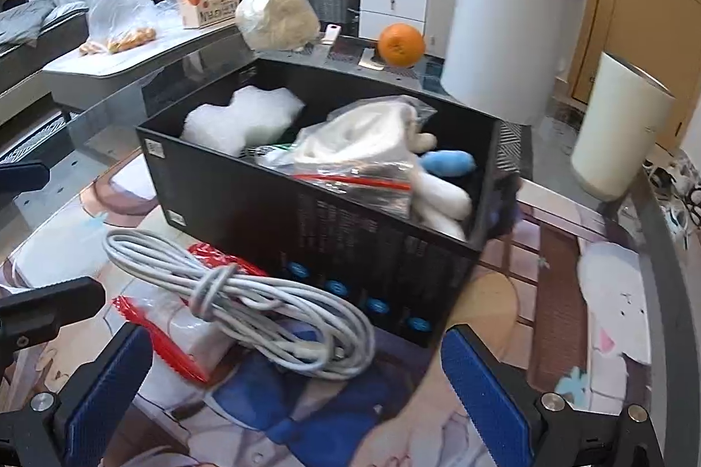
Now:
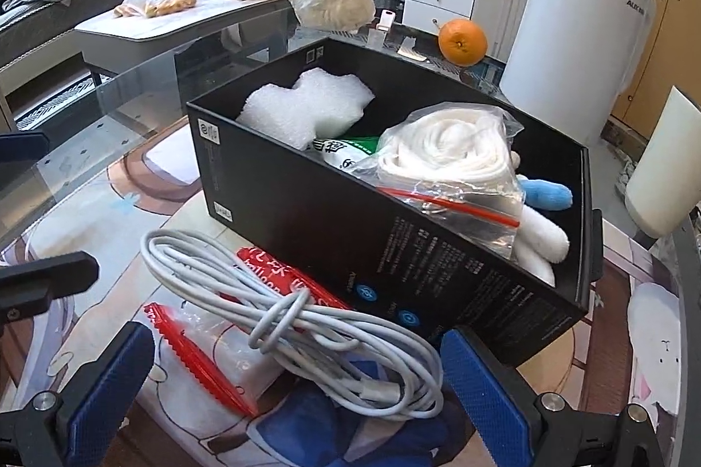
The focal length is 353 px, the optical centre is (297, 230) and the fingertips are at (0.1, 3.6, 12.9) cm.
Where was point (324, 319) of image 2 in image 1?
[249, 284]
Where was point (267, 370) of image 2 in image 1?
[217, 341]
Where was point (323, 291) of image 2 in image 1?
[263, 274]
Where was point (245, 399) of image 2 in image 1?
[197, 367]
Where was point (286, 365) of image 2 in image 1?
[229, 333]
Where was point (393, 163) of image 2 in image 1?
[305, 154]
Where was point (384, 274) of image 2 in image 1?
[306, 248]
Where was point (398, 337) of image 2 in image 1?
[317, 297]
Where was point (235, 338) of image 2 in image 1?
[186, 315]
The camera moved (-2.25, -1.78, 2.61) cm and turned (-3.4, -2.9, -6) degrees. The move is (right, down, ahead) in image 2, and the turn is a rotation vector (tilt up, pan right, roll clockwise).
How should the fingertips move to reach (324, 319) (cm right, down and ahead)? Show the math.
Match in image 1: (249, 284)
Lens distortion: small
With the camera's turn undone = (249, 284) rotated by (3.4, 2.9, 6) degrees = (263, 258)
Shift in x = 263 - 324 = -61 px
Pixels from centre = 263 - 297 = -34 px
Depth = (focal length · move right - pixels from centre · move ahead) / shift = (353 · (-2.25) - (-34) · 2.61) / (-61) = (-794.25 - (-88.74)) / (-61) = -705.51 / (-61) = 11.6 cm
Right of the camera = (x - centre x) · depth / focal length = (324 - 297) · 11.6 / 353 = 0.9 cm
Down from the camera = (y - centre y) · depth / focal length = (319 - 230) · 11.6 / 353 = 2.9 cm
From the fingertips = (right, down, depth) - fingertips = (0.9, 2.9, 11.6) - (0.1, 3.6, 12.9) = (0.8, -0.7, -1.3) cm
Between the fingers? yes
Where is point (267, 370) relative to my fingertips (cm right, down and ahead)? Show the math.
Match in image 1: (217, 341)
Lens distortion: small
With the camera's turn undone = (217, 341) rotated by (3.4, 2.9, 6) degrees = (227, 310)
Shift in y = 310 - 370 = -60 px
Pixels from centre = 310 - 230 = 80 px
Depth = (focal length · move down - pixels from centre · move ahead) / shift = (353 · (-1.78) - 80 · 2.61) / (-60) = (-628.34 - 208.8) / (-60) = -837.14 / (-60) = 14.0 cm
Right of the camera ≈ -1.2 cm
Down from the camera ≈ 5.9 cm
From the fingertips = (right, down, depth) - fingertips = (-1.2, 5.9, 14.0) - (0.1, 3.6, 12.9) = (-1.3, 2.3, 1.1) cm
Between the fingers? no
